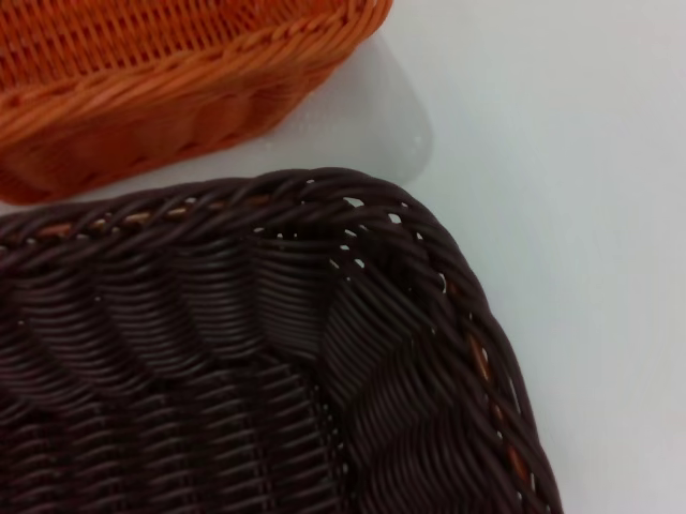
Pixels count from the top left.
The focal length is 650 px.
What is the distance between the spot at (62, 118) and the brown basket @ (258, 375), measured point to point?
A) 4 in B) 2 in C) 1 in
A

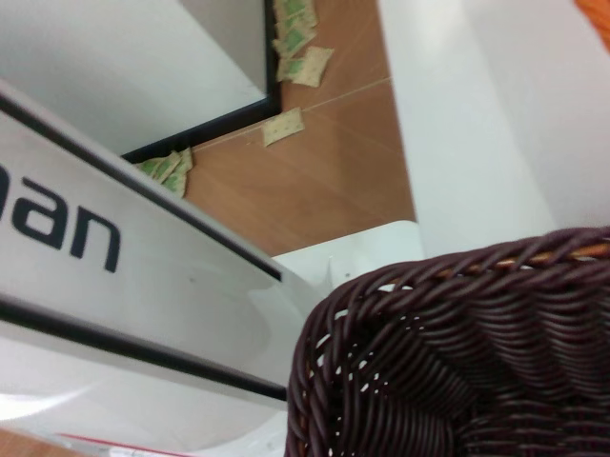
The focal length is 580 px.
What is the distance between the spot at (437, 77) and the spot at (473, 36), measured point to point, in inches? Roughly is fine.
1 in.

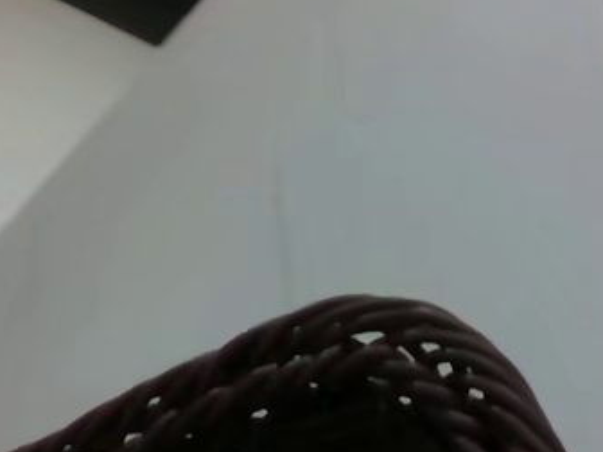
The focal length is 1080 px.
What is the distance between the spot at (241, 189) and the spot at (43, 94), measured point to point?
A) 46 in B) 78 in
A

